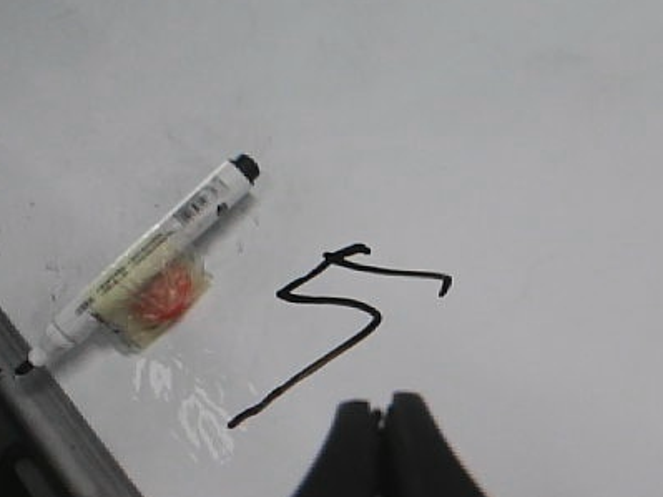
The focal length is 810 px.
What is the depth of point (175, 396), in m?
0.338
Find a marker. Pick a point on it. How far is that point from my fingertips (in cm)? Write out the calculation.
Where the fingertips would meet: at (391, 459), depth ≈ 11.7 cm
Marker: at (226, 185), depth ≈ 35.4 cm
Forward = object depth - fingertip depth = 35.4 - 11.7 = 23.7 cm
Right of the fingertips ≈ -7.0 cm
Down from the fingertips ≈ -5.5 cm
Distance = √(forward² + right² + down²) = √(23.7² + (-7.0)² + (-5.5)²) = 25.3 cm
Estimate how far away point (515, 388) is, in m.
0.304
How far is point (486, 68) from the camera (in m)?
0.377
